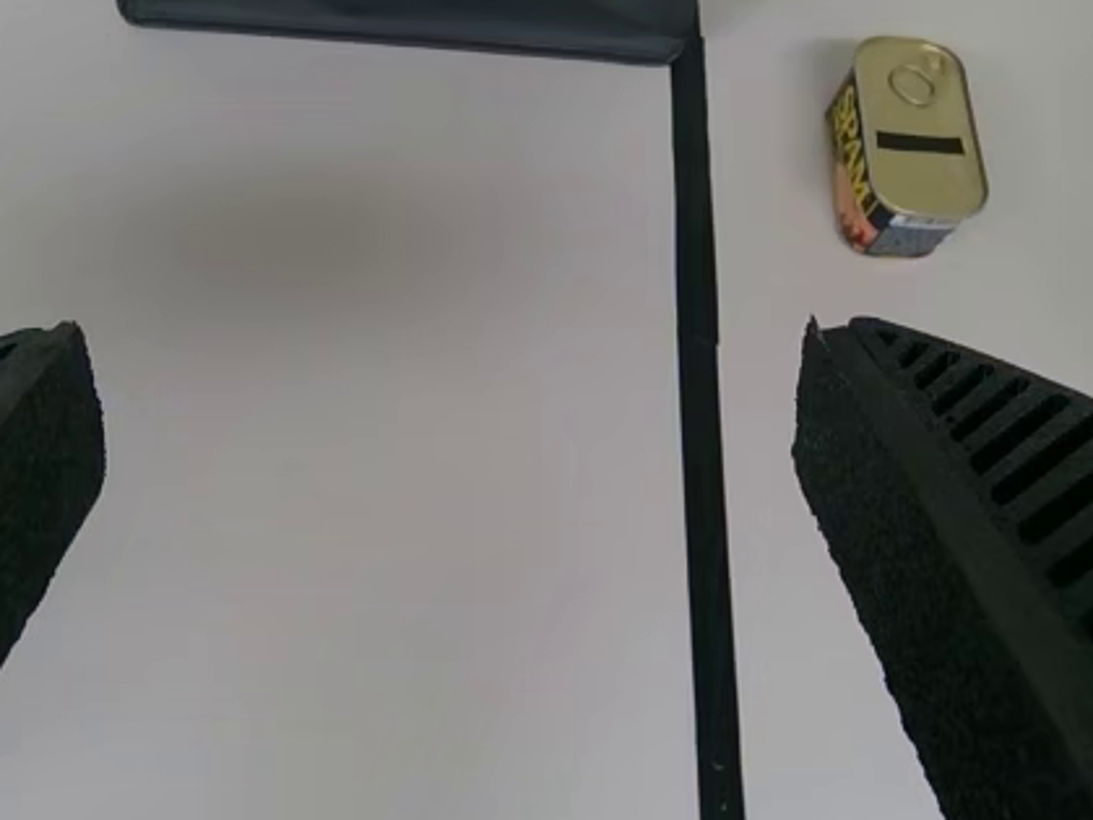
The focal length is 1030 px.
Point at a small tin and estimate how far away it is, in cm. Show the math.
Location: (912, 180)
Edges: (899, 41), (916, 256)
Apparent size = √((916 - 899)² + (256 - 41)²) = 216 px
Real size ≈ 10.6 cm
Distance = focal length × real size / apparent size = 1030 × 10.6 / 216 = 50.5 cm
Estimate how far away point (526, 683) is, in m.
0.404
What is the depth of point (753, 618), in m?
0.422
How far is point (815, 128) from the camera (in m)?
0.529
